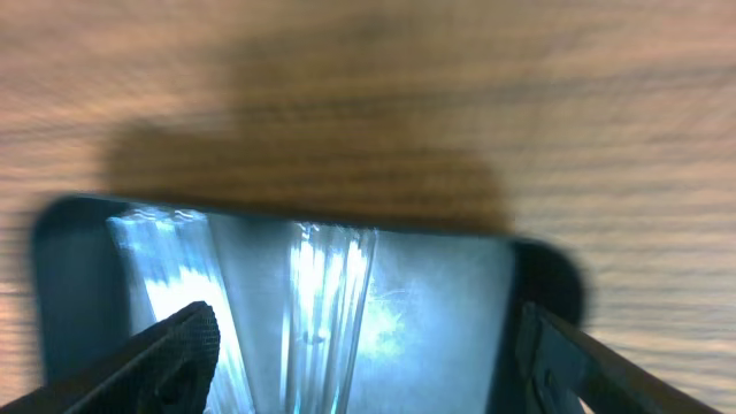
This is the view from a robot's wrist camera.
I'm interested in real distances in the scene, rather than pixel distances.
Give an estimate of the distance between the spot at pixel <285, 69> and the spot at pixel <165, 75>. 5 centimeters
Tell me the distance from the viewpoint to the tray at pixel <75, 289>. 15 centimeters
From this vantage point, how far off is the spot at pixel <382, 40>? 14 centimeters
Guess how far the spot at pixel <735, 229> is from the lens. 15 centimeters
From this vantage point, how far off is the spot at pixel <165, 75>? 15 centimeters
